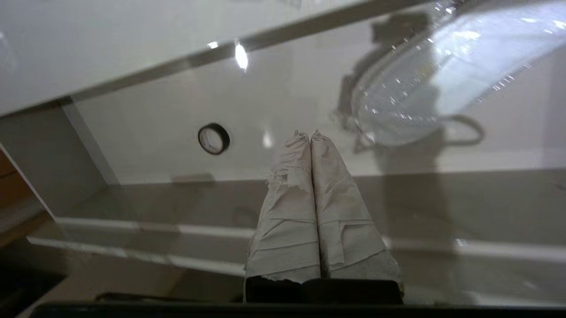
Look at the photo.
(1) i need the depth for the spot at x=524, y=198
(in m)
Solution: 0.338
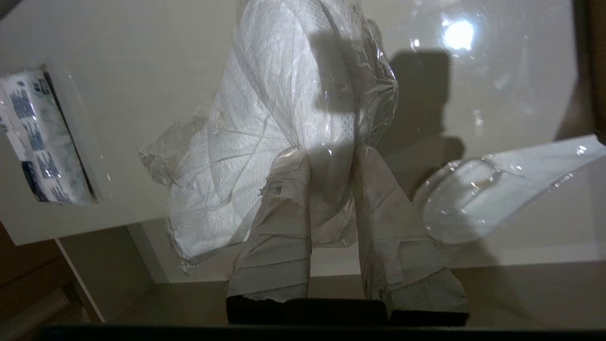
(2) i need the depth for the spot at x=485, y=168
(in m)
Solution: 0.409
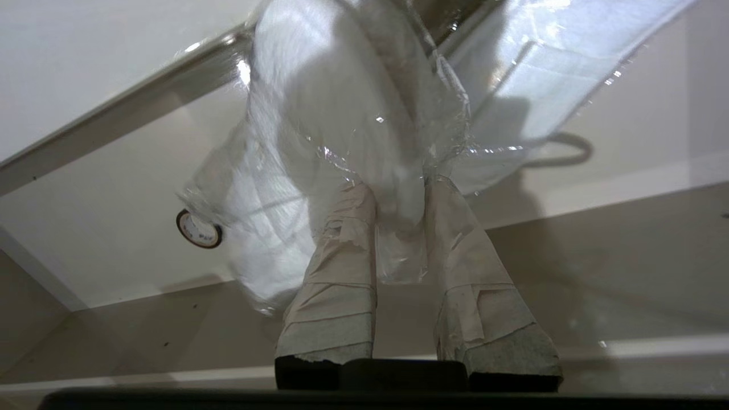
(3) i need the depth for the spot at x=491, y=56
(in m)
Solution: 0.258
